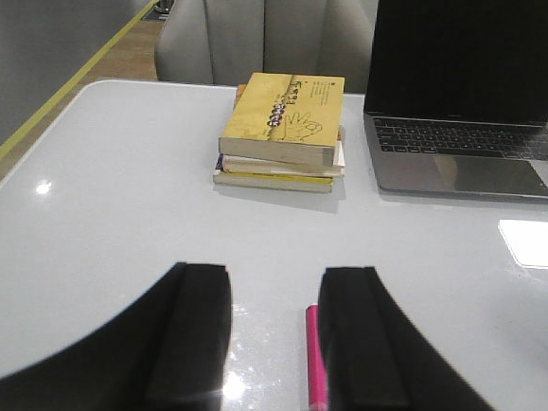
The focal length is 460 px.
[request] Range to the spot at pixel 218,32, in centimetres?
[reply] Approximately 101.7cm.
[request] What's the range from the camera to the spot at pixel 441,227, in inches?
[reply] About 21.6in from the camera.
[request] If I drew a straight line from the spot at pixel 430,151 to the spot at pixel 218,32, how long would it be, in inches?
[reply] roughly 22.8in
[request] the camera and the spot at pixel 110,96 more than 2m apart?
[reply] No
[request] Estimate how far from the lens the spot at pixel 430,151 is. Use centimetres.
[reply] Estimated at 66.6cm.
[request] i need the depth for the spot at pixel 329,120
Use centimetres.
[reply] The spot at pixel 329,120 sits about 60.0cm away.
